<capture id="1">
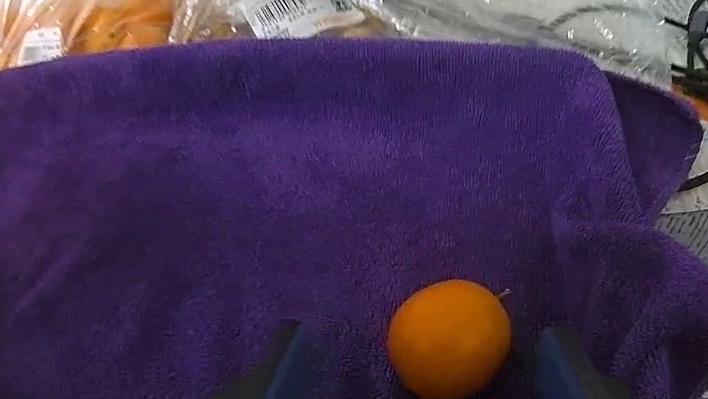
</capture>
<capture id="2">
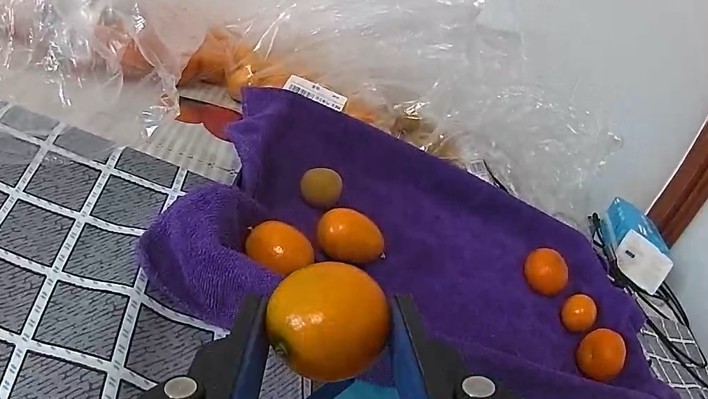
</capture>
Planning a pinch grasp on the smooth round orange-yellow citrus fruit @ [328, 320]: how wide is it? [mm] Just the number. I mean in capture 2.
32

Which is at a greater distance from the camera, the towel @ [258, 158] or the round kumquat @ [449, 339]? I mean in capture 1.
towel

